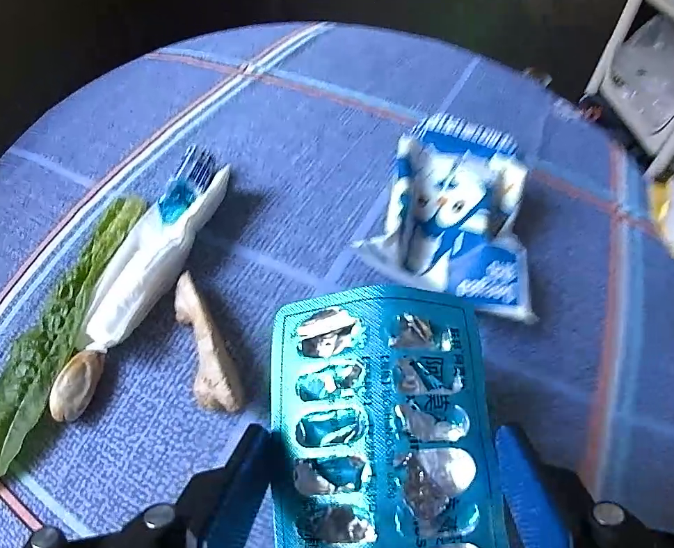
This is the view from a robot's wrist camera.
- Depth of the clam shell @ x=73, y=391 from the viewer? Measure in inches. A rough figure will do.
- 6 inches
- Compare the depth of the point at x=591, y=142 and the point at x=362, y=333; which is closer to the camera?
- the point at x=362, y=333
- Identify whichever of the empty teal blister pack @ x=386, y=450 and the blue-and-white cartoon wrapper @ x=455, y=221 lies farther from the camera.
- the blue-and-white cartoon wrapper
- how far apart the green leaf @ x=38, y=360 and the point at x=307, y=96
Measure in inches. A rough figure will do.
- 10 inches
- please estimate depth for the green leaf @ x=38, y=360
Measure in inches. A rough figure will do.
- 7 inches
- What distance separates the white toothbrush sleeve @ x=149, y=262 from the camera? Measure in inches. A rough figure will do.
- 7 inches
